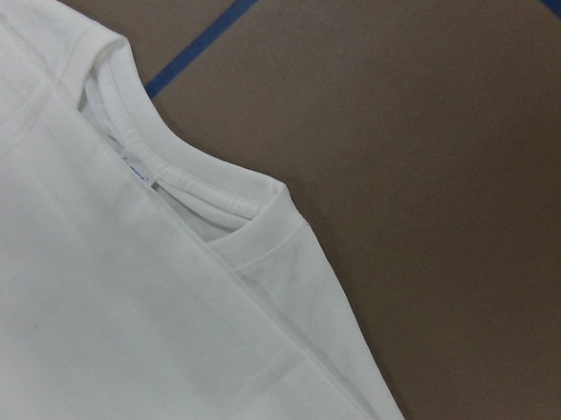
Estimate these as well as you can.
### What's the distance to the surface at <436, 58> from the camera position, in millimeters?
Approximately 248 mm

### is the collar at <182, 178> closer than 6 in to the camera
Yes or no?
No

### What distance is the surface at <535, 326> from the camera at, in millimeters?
Approximately 229 mm

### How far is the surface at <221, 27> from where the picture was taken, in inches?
Approximately 10.8 in

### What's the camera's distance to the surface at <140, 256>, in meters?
Approximately 0.274 m

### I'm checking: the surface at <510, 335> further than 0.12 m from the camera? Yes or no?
Yes

